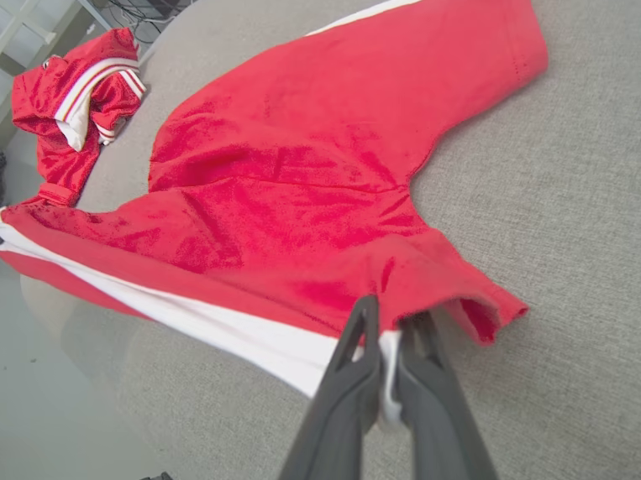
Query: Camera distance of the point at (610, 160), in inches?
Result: roughly 7 inches
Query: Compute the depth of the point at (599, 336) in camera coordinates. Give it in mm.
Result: roughly 152 millimeters
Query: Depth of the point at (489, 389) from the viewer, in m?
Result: roughly 0.17 meters
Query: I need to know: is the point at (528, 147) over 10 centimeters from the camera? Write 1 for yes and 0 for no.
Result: 1
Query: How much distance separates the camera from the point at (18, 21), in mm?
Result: roughly 2241 millimeters
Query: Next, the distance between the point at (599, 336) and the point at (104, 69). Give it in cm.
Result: roughly 58 centimeters
